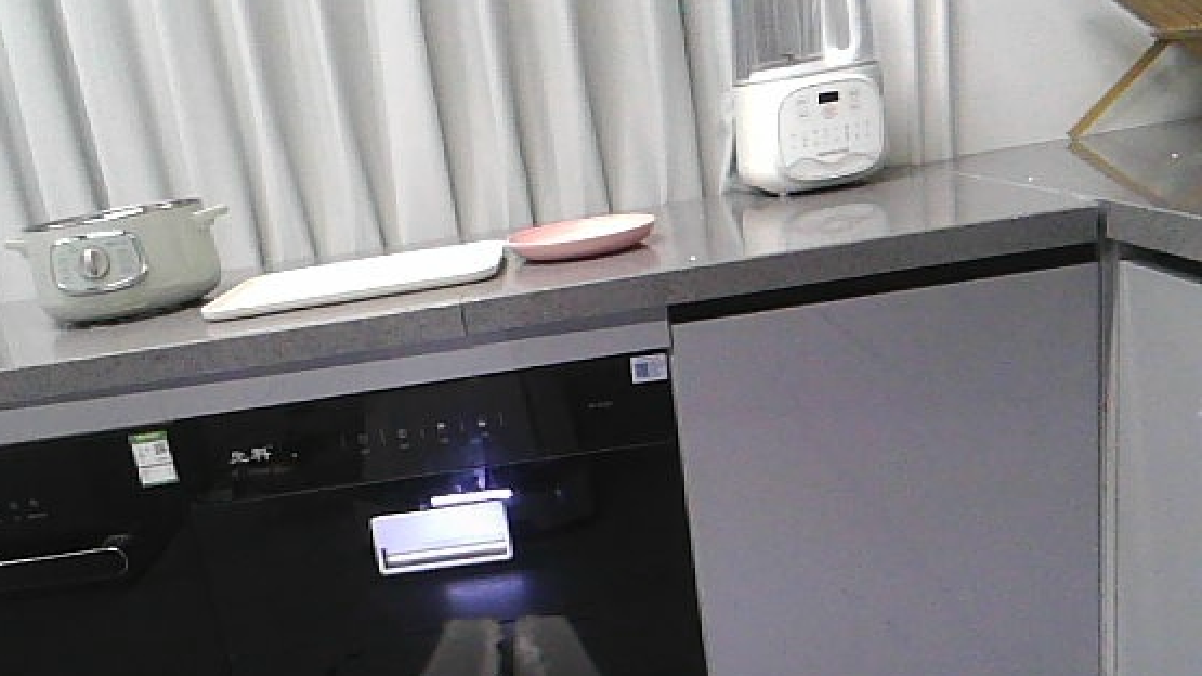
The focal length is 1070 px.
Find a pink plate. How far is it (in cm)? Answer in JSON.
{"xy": [626, 235], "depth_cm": 133.2}
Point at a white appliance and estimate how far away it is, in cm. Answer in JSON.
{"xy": [808, 96], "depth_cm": 152.6}
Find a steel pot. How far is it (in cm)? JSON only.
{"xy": [111, 263], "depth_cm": 139.7}
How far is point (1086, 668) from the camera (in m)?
1.33
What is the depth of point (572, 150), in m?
1.77
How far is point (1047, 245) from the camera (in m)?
1.16
